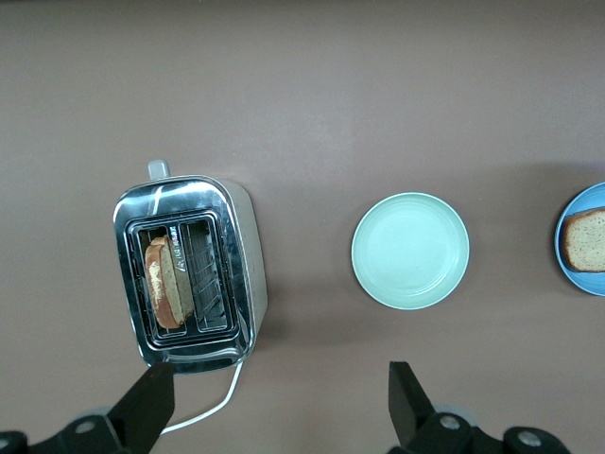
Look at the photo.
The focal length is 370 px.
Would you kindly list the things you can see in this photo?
There is a silver toaster with a slice of bread in it, a light green plate, a blue plate holding another slice of bread, and two dark gripper arms on a plain surface.
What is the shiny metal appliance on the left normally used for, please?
Toasting slices of bread
Sideways move to line up with the toaster at pixel [189, 274], please. Answer in a sentence.
In the left-right direction, the toaster at pixel [189, 274] is displaced from the claw by 0.136 m left.
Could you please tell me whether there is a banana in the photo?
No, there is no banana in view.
